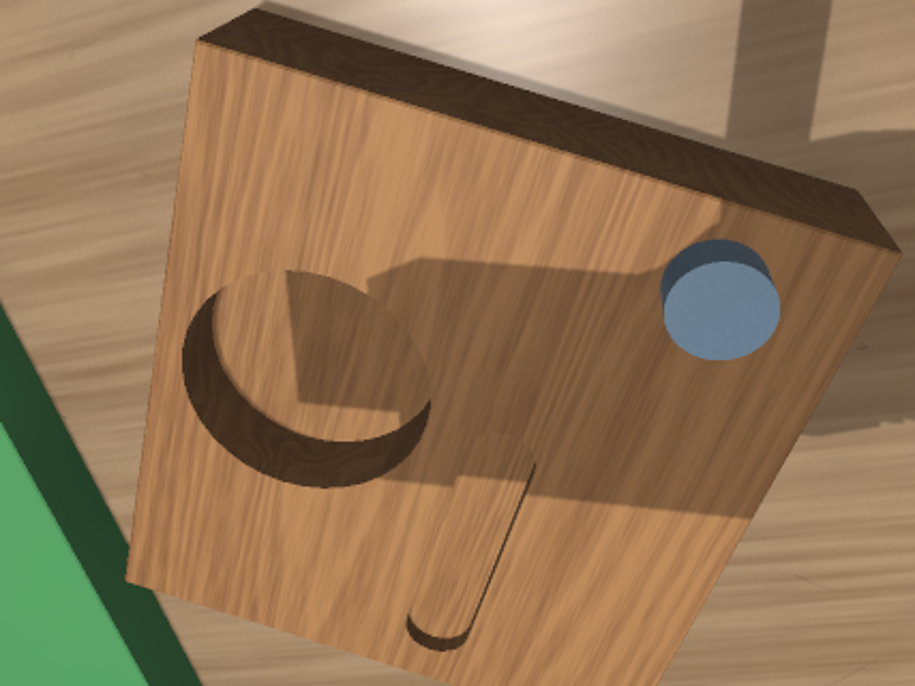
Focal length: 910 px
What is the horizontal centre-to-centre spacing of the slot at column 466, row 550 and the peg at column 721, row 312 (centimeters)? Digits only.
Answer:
8
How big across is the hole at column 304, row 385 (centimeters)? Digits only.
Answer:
5
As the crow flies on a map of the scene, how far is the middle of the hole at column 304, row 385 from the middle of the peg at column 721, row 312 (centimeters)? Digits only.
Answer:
8
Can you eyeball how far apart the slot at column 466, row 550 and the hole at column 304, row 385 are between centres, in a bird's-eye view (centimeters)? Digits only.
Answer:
5
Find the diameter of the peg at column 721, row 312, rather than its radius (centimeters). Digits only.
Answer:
2
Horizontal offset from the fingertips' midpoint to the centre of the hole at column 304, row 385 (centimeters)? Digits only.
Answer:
4
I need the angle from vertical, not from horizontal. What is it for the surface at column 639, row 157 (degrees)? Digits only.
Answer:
0
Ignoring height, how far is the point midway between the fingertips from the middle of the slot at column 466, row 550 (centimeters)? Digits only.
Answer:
3
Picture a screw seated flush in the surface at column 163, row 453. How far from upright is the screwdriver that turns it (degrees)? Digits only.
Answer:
0
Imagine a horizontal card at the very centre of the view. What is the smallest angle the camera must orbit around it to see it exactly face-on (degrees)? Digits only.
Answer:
31
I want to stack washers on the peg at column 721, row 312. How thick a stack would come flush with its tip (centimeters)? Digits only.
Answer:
1
